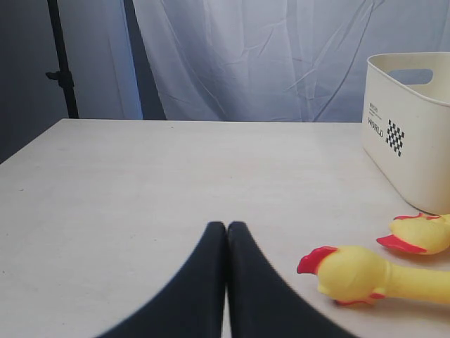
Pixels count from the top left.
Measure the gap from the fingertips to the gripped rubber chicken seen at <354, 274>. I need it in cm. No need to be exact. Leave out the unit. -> 22
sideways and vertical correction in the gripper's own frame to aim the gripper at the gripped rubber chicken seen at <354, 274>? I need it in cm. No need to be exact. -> right 11 / down 13
